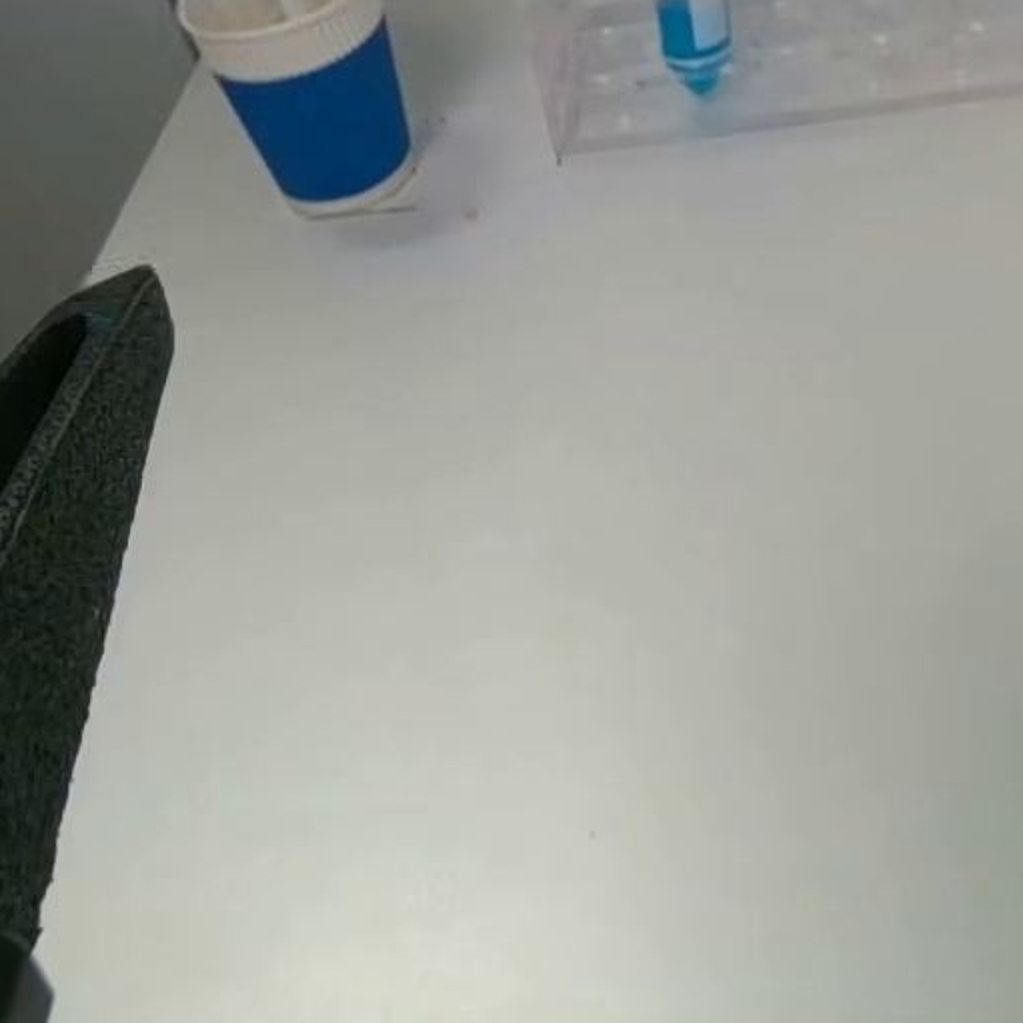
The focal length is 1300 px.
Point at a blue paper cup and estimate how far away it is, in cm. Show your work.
Position in the image: (307, 73)
Opposite edges: (234, 112), (389, 47)
Size in the image = sqrt((389 - 234)^2 + (112 - 47)^2) = 168 px
Actual size: about 6.6 cm
Depth = focal length * actual size / size in the image = 1300 * 6.6 / 168 = 51.1 cm
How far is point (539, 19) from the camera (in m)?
0.53
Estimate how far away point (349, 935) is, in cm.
30.9
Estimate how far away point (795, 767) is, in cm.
31.8
